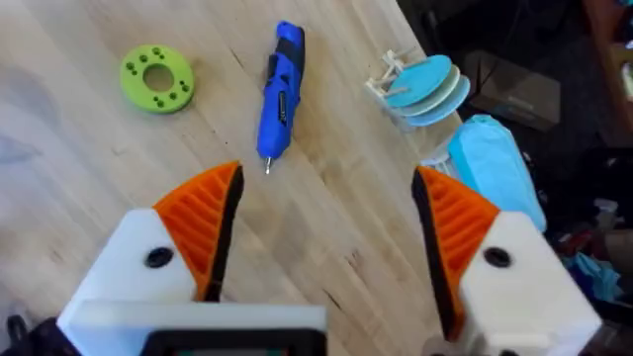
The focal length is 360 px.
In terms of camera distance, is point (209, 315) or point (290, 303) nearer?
point (209, 315)

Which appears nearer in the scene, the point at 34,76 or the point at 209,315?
the point at 209,315

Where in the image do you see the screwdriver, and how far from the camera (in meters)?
[282,90], 0.515 meters

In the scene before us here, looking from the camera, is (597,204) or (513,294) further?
(597,204)

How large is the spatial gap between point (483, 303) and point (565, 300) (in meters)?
0.03

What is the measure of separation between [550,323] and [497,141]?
50.2cm

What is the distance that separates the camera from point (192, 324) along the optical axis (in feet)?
0.37

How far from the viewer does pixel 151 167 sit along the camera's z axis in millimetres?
479

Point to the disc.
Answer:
[156, 77]

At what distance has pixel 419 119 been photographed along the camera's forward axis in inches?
22.77

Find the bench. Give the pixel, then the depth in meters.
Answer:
(80,130), 0.446 meters

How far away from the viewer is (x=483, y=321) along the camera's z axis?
0.12 meters

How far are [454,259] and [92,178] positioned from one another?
17.78 inches

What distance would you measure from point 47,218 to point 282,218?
11.55 inches

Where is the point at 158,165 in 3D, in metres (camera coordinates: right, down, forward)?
(-0.215, -0.010, 0.483)

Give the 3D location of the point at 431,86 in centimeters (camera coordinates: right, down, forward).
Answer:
(17.0, -13.2, 55.2)

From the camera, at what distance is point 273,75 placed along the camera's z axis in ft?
1.71

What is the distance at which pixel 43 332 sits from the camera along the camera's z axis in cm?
41.7

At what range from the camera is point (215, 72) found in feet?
1.70

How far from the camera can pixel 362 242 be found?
612mm
